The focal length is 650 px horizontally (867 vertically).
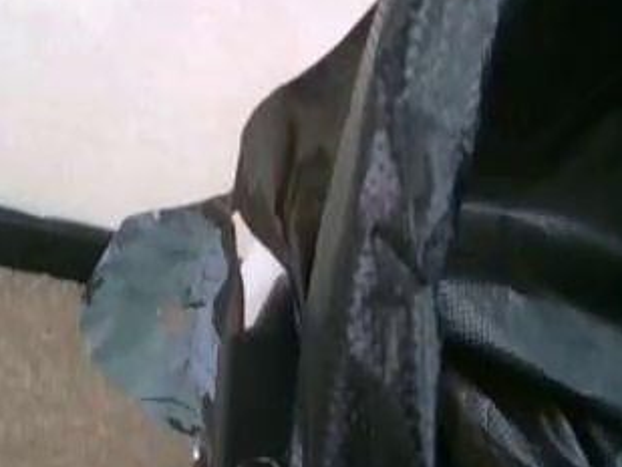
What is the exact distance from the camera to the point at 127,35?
44.8cm

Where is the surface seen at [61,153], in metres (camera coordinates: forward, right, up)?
(0.488, -0.193, 0.046)

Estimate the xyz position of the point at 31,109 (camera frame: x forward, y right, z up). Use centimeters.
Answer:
(46.4, -20.5, 6.8)

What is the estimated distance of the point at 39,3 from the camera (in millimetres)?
423

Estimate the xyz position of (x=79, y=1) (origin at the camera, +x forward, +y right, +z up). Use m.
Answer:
(0.428, -0.154, 0.115)

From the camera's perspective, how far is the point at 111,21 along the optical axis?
1.445 ft

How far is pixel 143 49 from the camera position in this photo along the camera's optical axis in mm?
456

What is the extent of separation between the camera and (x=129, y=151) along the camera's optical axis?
49.8cm

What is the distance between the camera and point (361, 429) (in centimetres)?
8.4

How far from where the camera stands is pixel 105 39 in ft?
1.47

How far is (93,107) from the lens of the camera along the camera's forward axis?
47.3 centimetres

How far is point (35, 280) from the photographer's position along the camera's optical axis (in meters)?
0.54
